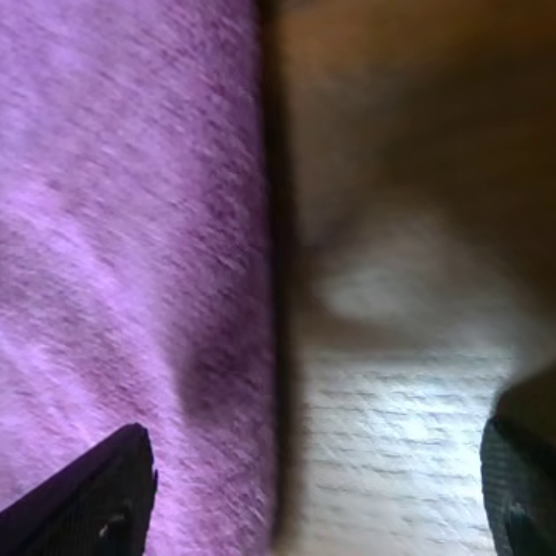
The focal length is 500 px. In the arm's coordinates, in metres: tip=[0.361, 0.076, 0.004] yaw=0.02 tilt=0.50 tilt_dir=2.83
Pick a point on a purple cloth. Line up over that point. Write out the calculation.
Purple cloth: pixel (42, 185)
Where the gripper would land: (344, 415)
Error right in the image ~ -0.085 m
Error up in the image ~ 0.046 m
Image right, in the arm's axes = (cos(yaw), sin(yaw)) = (cos(0.02), sin(0.02)) = (1.000, 0.020)
Image up, in the arm's axes = (-sin(yaw), cos(yaw)) = (-0.020, 1.000)
Move = error right * image right + error up * image up = -0.085 * (1.000, 0.020) + 0.046 * (-0.020, 1.000) = (-0.086, 0.044) m
Target = tip + move = (0.361, 0.076) + (-0.086, 0.044) = (0.275, 0.120) m
Distance to move = sqrt((-0.086)**2 + 0.044**2) = 0.097 m
Lined up before moving (within 0.02 m)? 0.097 >= 0.02, so no
